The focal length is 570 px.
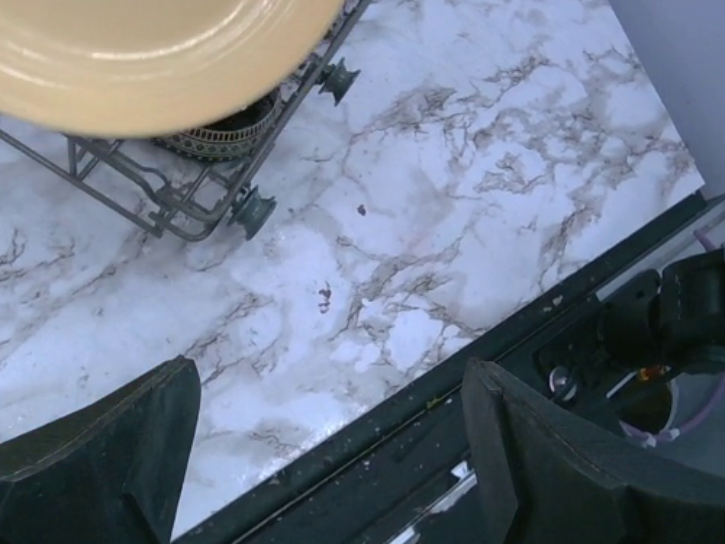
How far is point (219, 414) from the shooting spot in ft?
1.234

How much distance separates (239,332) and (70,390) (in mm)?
113

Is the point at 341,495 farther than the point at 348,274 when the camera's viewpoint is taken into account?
No

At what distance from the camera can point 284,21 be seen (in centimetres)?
22.9

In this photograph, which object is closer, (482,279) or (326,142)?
(326,142)

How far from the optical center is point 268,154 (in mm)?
443

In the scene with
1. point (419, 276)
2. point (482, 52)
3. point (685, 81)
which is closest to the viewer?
point (419, 276)

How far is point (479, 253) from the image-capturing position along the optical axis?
0.510 meters

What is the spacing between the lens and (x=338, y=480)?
401 mm

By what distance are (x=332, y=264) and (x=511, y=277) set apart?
0.176 m

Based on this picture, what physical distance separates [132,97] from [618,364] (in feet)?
1.579

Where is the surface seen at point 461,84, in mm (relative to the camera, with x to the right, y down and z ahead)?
(95, -179, 554)

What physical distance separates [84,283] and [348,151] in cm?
22.9

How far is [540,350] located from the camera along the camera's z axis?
0.508 m

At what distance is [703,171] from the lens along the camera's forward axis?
27.91 inches

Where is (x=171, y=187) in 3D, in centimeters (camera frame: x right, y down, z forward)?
(-13.5, -5.9, 40.4)

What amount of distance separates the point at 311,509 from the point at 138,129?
28.5cm

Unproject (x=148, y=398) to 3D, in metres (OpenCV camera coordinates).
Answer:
(-0.043, 0.025, 0.111)

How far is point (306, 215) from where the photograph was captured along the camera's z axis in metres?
0.444

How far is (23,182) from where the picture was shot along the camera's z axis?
362 mm

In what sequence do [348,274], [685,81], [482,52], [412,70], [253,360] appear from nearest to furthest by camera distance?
[253,360] < [348,274] < [412,70] < [482,52] < [685,81]

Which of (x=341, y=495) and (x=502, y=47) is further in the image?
(x=502, y=47)

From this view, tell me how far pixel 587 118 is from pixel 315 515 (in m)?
0.497
